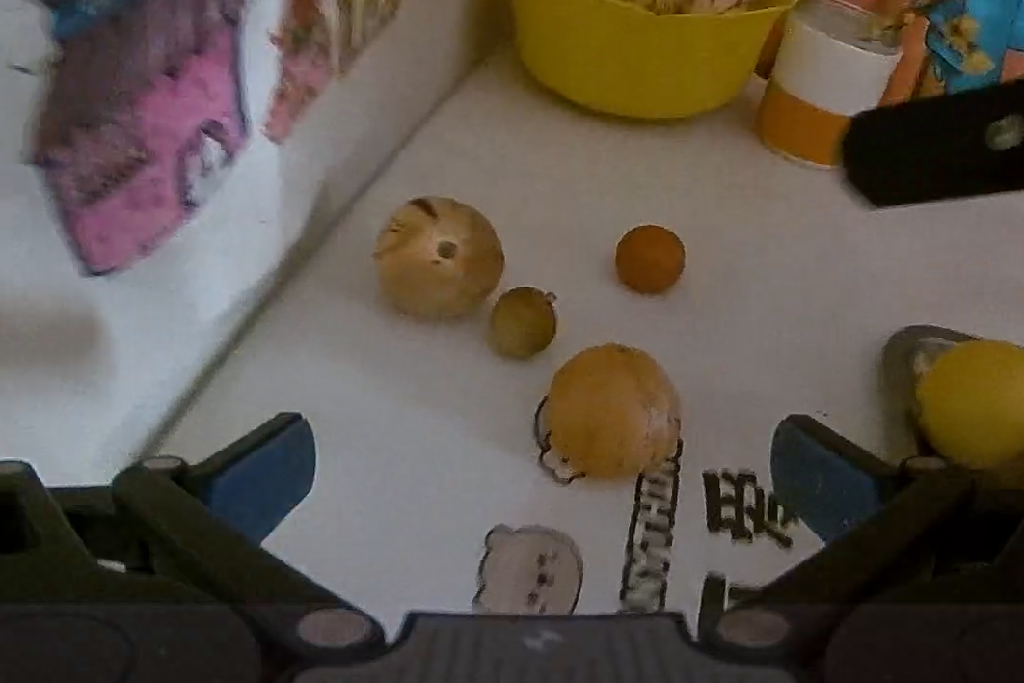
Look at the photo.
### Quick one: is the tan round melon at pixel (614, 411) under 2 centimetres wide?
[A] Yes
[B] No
[B]

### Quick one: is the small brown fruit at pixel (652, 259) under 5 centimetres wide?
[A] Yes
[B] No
[A]

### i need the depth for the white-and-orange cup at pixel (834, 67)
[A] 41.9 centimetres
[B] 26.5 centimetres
[A]

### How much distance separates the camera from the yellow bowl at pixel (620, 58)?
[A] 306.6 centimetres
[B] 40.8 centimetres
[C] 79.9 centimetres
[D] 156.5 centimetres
[B]

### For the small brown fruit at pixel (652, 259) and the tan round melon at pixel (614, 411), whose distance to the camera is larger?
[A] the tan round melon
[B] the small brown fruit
[B]

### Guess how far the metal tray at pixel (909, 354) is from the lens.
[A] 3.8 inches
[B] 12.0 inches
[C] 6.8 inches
[B]

